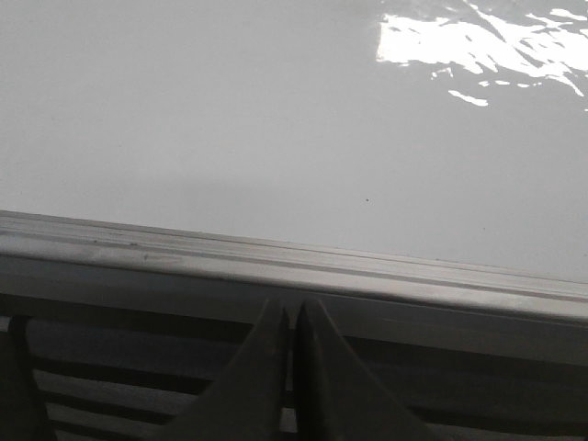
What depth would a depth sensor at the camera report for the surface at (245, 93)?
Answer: It's about 21.1 centimetres away.
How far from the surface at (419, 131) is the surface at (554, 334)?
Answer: Looks like 10.3 centimetres.
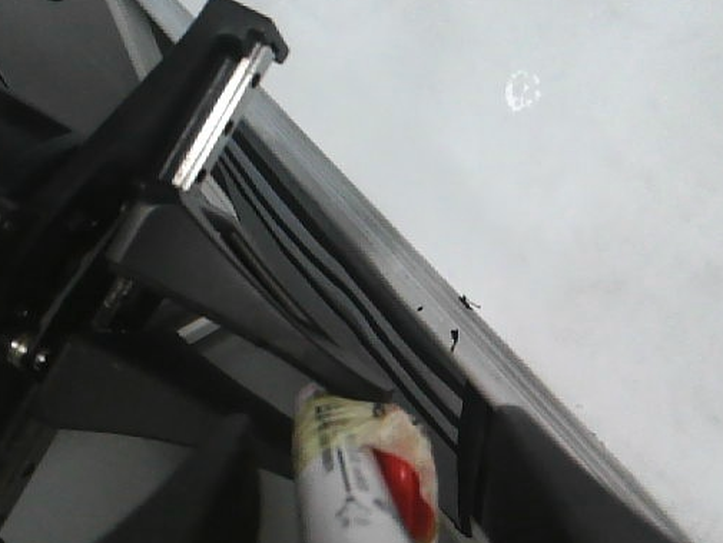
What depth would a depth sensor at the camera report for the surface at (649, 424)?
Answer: It's about 22.0 centimetres away.
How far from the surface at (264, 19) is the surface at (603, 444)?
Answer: Looks like 16.7 centimetres.
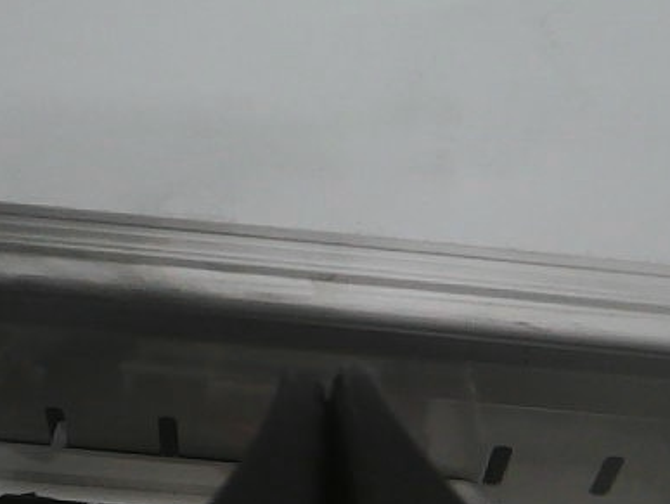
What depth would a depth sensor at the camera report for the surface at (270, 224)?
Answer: It's about 19.6 centimetres away.
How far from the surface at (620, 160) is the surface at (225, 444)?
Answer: Looks like 19.0 centimetres.
